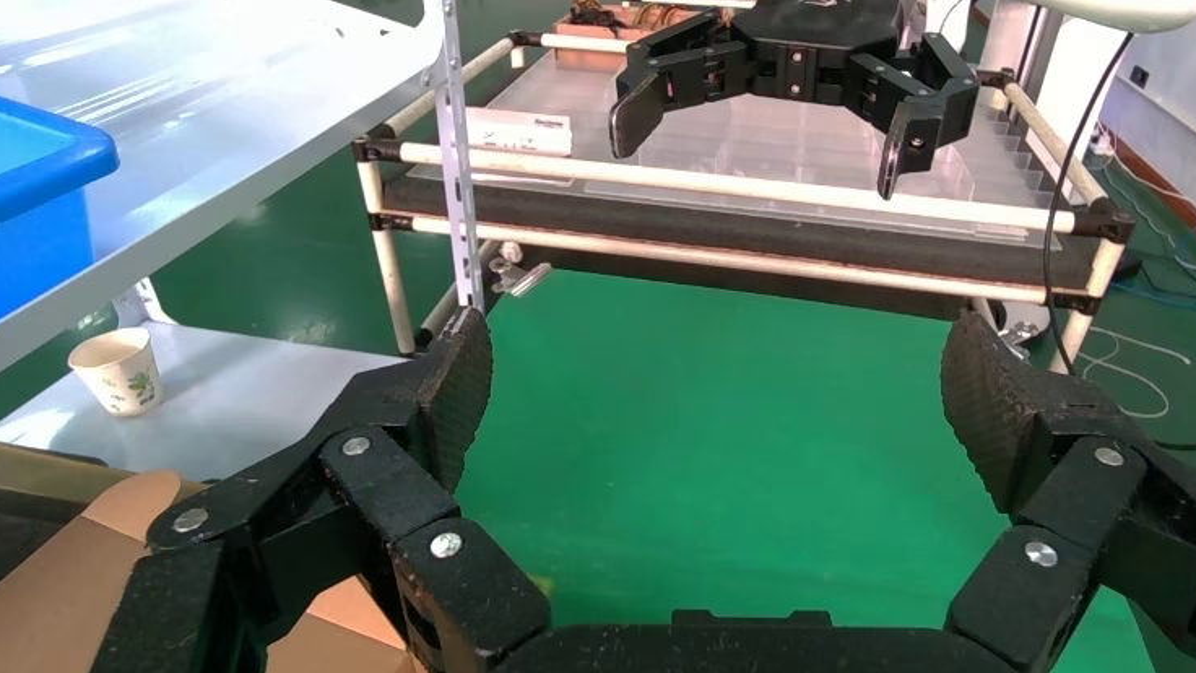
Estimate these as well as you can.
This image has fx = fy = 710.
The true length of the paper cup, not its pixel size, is 0.096 meters.
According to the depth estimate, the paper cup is 0.771 meters from the camera.
